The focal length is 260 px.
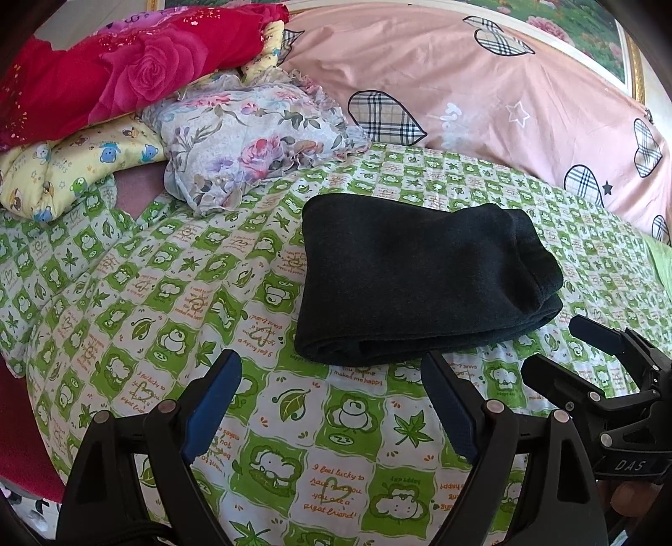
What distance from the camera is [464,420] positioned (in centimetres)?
6.7

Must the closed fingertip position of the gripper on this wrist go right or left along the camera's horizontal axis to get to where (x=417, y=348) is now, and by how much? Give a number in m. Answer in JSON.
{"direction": "right", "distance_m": 0.060}

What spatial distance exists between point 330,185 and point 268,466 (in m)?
0.365

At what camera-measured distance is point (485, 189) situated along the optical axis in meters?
0.389

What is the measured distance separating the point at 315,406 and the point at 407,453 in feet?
0.215

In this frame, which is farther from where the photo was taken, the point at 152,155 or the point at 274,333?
the point at 152,155

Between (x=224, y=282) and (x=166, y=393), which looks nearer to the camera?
(x=166, y=393)

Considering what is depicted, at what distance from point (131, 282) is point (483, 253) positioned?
34.4 centimetres

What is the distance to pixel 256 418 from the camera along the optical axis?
14.3 cm

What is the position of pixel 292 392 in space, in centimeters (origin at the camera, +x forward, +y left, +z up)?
(16.0, 2.5, -7.3)

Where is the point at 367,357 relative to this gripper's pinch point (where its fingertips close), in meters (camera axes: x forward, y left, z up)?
(0.042, -0.026, -0.017)

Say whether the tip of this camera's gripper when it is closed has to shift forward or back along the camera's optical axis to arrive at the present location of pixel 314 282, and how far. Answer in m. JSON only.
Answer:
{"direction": "forward", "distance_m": 0.033}

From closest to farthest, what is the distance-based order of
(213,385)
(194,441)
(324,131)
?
(194,441), (213,385), (324,131)

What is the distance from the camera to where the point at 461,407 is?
0.233 ft

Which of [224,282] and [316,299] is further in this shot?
[224,282]

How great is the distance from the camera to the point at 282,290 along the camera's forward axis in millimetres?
231

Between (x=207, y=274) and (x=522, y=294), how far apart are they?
28.2cm

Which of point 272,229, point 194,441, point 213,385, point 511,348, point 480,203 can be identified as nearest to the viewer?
point 194,441

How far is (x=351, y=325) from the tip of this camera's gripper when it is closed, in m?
0.021

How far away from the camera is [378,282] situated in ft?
0.530

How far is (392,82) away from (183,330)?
57.4 centimetres

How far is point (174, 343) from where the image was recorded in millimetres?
175

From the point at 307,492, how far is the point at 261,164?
0.426 meters

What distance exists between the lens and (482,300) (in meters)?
0.159

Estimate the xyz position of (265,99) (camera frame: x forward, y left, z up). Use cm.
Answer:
(38.5, 12.2, 34.2)

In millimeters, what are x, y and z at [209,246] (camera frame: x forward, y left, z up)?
(275, 140, 41)

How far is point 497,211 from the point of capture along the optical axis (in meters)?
0.204
